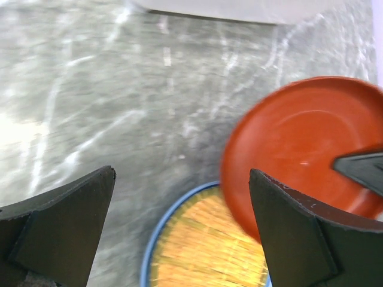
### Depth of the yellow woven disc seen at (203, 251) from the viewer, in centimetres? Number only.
28.3

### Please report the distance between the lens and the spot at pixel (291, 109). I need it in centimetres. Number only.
20.4

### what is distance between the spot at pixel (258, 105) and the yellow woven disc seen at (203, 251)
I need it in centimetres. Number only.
18.9

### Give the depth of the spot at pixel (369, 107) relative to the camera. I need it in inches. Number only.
8.0

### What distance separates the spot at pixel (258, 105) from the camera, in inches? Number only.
7.7

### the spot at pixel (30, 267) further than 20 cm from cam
No.

